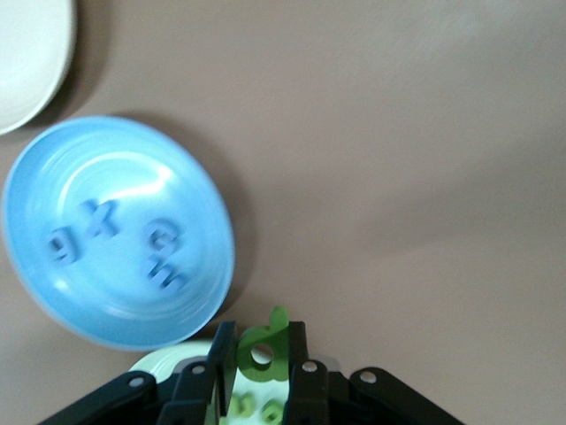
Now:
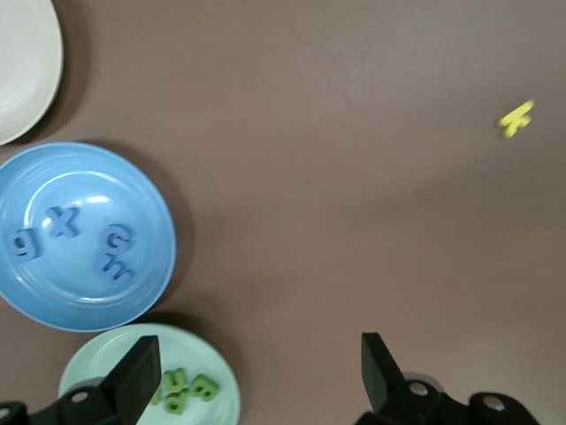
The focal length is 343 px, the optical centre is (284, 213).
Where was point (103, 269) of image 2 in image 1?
[150, 275]
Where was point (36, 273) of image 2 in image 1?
[77, 279]
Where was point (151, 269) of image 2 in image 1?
[206, 274]
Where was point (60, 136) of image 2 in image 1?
[85, 111]
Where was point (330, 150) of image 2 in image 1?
[446, 98]
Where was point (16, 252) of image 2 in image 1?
[54, 256]
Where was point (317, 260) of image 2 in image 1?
[425, 259]
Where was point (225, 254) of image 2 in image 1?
[298, 253]
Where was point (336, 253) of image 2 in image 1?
[454, 249]
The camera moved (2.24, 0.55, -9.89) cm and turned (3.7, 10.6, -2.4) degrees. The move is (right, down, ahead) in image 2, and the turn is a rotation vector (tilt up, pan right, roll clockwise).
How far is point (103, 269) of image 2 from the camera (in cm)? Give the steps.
Same point in image 1: (150, 275)
Lens distortion: small
Corrected for the turn = (150, 275) rotated by (-3.7, -10.6, 2.4) degrees = (64, 298)
Parallax in x = 64 − 103 = -39 px
Pixels from centre = 64 − 284 = -220 px
Depth = (focal length × move right − pixels from centre × move ahead) ÷ parallax = (343 × 2.24 − (-220) × (-9.89)) ÷ (-39) = (768.32 − 2175.8) ÷ (-39) = -1407.48 ÷ (-39) = 36.1 cm
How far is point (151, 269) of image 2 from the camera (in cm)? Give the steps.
Same point in image 1: (206, 274)
Lens distortion: small
Corrected for the turn = (206, 274) rotated by (-3.7, -10.6, 2.4) degrees = (131, 297)
Parallax in y = 297 − 269 = 28 px
Pixels from centre = 297 − 213 = 84 px
Depth = (focal length × move down − pixels from centre × move ahead) ÷ parallax = (343 × 0.55 − 84 × (-9.89)) ÷ 28 = (188.65 − (-830.76)) ÷ 28 = 1019.41 ÷ 28 = 36.4 cm
